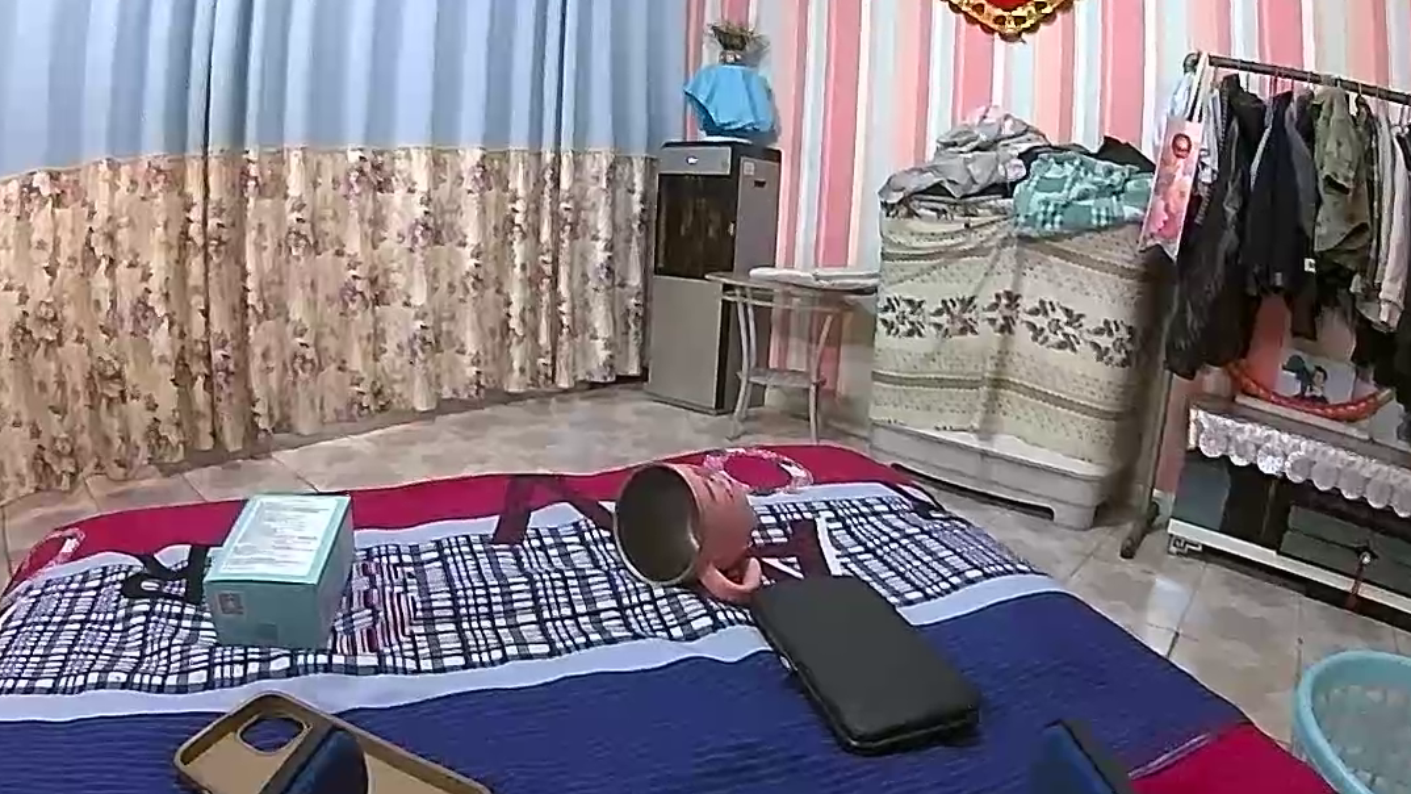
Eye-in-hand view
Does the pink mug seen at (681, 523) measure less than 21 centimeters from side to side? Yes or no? Yes
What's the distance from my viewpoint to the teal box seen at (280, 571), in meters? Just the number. 0.412
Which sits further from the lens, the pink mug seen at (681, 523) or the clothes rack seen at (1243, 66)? clothes rack
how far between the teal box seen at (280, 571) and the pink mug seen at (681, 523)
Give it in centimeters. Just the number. 24.6
